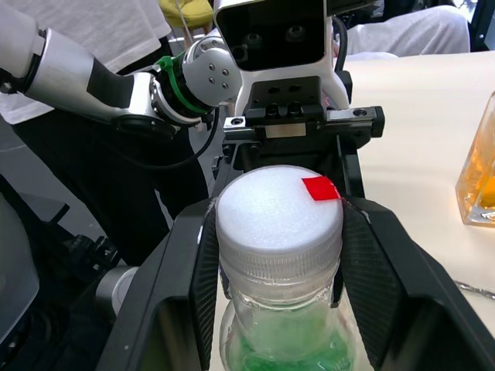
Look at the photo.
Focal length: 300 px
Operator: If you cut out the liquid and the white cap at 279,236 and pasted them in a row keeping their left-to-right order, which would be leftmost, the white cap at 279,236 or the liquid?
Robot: The white cap
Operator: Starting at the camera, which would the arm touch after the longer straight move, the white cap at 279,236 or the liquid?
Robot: The liquid
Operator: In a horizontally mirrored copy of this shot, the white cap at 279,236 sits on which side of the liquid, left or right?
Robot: Right
